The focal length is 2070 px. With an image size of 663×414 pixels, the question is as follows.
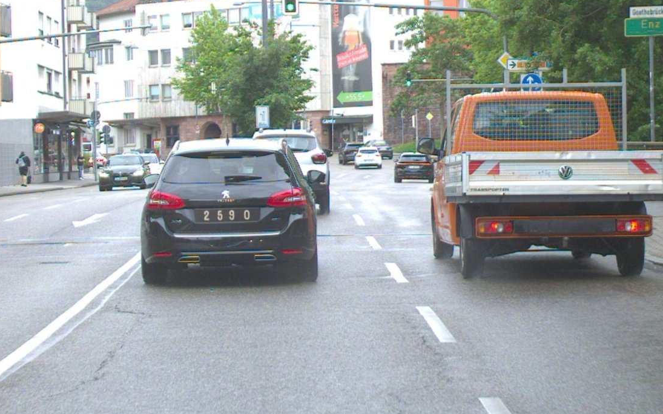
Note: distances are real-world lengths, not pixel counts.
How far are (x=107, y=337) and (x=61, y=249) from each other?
11601mm

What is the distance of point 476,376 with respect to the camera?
12.8 metres

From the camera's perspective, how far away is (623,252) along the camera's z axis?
1994cm

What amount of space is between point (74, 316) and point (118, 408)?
586 centimetres

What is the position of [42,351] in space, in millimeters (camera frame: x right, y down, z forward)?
(-2033, 1008, 14575)

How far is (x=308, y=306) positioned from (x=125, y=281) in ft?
12.7

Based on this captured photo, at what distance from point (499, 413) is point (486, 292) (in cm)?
777

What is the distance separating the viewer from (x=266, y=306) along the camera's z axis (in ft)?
58.2

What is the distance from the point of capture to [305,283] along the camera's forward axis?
20.1 m

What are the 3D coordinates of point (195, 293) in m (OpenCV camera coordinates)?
(-1.27, 0.80, 19.31)

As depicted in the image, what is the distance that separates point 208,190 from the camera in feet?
64.5

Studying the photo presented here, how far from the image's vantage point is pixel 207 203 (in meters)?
19.7

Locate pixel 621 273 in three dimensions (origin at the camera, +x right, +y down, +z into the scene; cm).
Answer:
(290, 66, 2079)

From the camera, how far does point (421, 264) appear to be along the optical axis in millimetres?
22924

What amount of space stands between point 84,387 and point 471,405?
244 cm

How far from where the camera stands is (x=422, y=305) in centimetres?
1794

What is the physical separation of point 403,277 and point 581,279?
6.93 feet

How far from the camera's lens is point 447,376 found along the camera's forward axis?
41.9 ft
